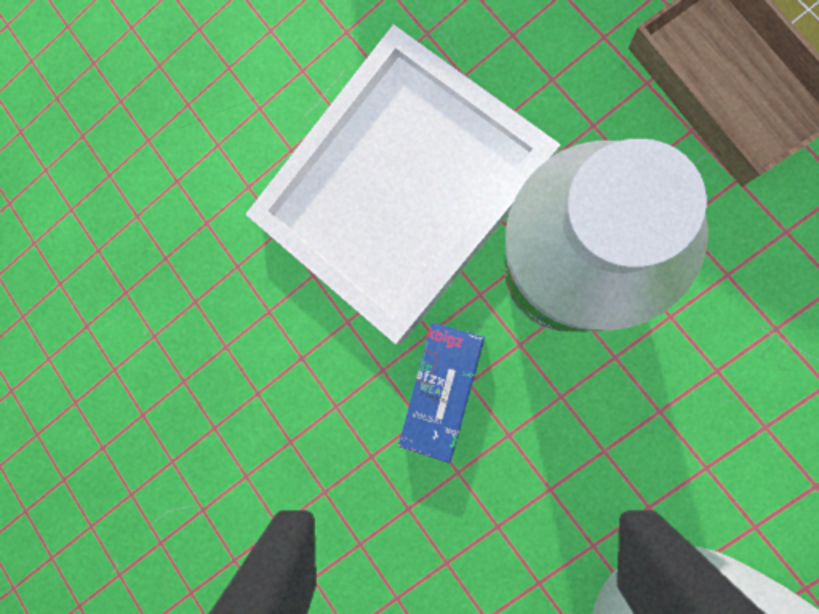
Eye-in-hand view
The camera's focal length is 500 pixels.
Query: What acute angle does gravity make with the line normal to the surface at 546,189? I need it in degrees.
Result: 56
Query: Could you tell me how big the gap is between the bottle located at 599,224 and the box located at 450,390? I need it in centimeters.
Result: 2.1
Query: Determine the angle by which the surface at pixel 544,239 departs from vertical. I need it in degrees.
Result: 34
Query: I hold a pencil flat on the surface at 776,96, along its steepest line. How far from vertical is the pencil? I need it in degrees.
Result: 90
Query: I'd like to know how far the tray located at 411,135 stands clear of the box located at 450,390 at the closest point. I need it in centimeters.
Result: 0.6
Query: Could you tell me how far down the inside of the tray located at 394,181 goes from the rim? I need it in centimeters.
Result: 0.8
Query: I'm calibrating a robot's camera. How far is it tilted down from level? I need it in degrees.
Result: 79
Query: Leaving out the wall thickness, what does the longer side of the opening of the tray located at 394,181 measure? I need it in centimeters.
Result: 10.0
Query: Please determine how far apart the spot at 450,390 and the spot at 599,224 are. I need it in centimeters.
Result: 12.8
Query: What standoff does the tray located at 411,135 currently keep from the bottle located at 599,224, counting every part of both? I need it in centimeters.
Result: 0.9
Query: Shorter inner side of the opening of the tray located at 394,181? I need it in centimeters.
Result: 8.4
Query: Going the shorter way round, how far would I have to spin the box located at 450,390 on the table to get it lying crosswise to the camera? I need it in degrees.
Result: 74
